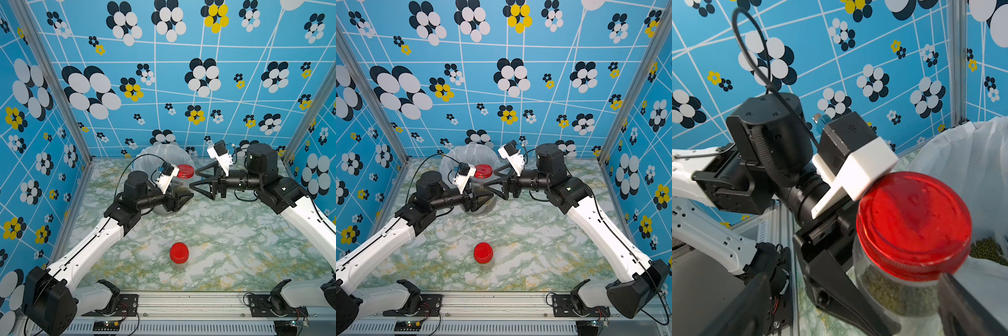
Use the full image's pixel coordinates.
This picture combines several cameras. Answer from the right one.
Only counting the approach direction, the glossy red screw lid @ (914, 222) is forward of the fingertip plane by 2.1 centimetres.
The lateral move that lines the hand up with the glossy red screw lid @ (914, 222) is 3.3 centimetres to the right.
